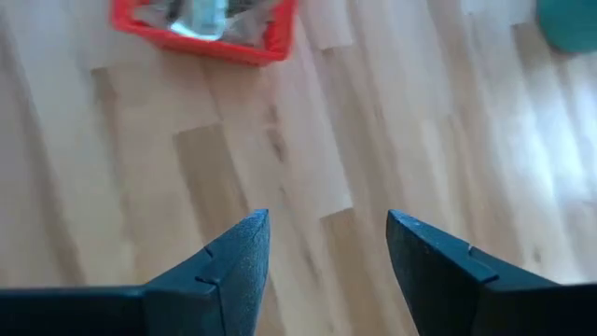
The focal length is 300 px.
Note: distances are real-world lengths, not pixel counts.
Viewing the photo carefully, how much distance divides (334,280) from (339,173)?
94 millimetres

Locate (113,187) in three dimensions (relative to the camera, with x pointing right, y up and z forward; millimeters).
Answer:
(-145, -13, 232)

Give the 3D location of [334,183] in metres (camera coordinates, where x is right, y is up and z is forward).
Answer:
(0.028, -0.012, 0.271)

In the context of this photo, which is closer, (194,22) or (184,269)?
(184,269)

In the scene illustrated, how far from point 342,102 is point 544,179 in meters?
0.238

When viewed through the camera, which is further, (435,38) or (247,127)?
(435,38)

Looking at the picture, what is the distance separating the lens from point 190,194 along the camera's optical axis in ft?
0.799

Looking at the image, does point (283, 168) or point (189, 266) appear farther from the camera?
point (283, 168)

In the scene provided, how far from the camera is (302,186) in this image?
26.5 cm

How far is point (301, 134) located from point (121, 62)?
154 mm

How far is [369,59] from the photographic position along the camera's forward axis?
28.5 cm

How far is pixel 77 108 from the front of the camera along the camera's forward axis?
0.749 ft

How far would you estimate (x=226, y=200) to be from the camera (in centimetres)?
25.0

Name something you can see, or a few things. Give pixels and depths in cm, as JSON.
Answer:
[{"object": "mug", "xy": [569, 22], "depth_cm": 30.3}]

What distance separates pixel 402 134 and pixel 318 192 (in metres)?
0.099

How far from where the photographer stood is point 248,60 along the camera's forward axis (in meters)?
0.231

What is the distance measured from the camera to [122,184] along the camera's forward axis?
0.233 metres

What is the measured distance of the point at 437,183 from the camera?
29.5 cm
